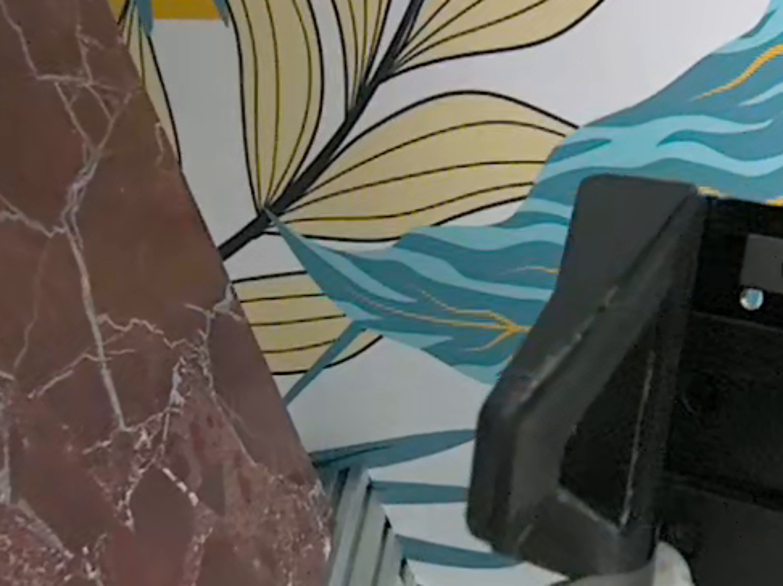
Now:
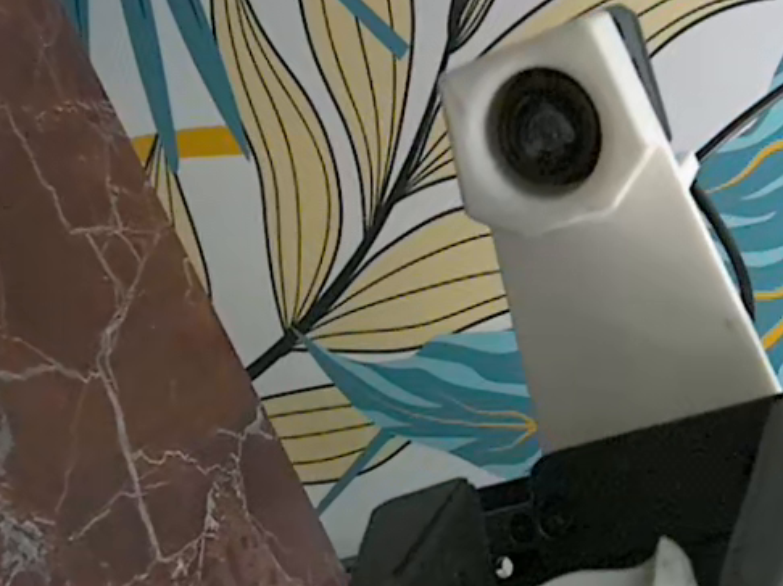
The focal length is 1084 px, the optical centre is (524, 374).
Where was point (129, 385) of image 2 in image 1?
[95, 246]
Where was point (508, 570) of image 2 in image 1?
moved
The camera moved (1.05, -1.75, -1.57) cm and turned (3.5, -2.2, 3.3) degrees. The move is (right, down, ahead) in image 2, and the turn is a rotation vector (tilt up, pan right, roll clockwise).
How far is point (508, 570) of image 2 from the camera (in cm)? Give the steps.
Match in image 1: it moved, so can't triangulate
Depth by eye ≈ 21.6 cm
